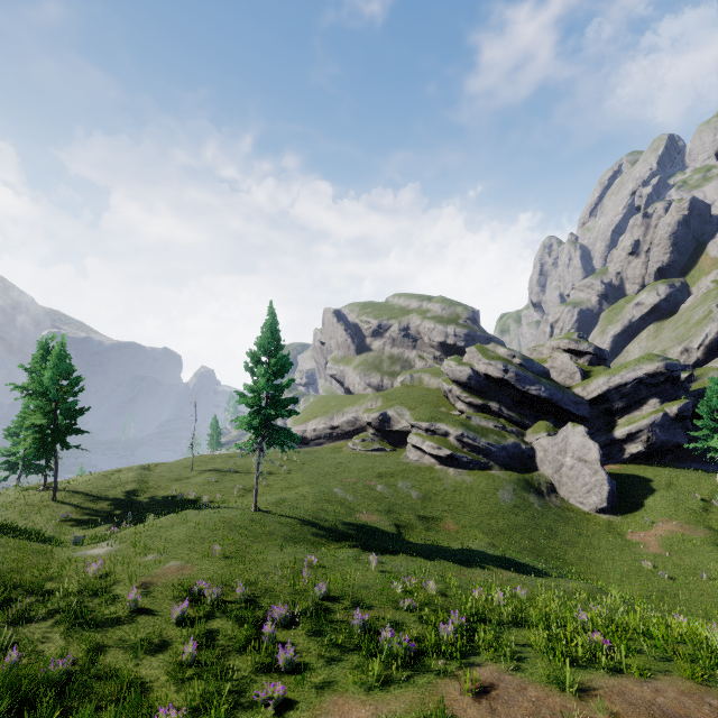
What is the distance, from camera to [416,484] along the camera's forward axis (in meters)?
38.1

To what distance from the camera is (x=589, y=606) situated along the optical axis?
55.0ft

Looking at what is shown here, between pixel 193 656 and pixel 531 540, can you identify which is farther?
pixel 531 540

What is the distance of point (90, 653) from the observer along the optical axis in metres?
10.8

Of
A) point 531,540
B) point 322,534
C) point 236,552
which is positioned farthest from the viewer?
point 531,540

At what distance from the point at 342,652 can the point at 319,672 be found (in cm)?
121

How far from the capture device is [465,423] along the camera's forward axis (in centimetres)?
4494

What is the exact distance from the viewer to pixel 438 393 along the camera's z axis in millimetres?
58031

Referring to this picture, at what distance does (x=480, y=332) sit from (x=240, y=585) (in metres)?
67.0

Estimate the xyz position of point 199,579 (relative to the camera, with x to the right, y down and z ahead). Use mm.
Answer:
(-7101, 9791, 15945)

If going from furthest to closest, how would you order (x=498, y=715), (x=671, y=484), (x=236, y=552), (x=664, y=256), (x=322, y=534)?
1. (x=664, y=256)
2. (x=671, y=484)
3. (x=322, y=534)
4. (x=236, y=552)
5. (x=498, y=715)

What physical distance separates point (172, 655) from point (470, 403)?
1704 inches

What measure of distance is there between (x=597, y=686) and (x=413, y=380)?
54595mm

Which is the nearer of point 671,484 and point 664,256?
point 671,484

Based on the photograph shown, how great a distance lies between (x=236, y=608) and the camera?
46.1 ft

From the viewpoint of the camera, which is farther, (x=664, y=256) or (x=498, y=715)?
(x=664, y=256)

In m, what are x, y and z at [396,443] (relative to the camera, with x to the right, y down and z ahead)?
(5.55, 12.52, 53.06)

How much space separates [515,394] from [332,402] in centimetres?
2918

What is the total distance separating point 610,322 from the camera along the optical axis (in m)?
77.7

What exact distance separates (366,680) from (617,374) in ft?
158

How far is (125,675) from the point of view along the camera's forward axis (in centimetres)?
1025

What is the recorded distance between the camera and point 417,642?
12.3 meters

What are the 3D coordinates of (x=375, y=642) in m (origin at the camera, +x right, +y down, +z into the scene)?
(0.52, 9.03, 11.45)
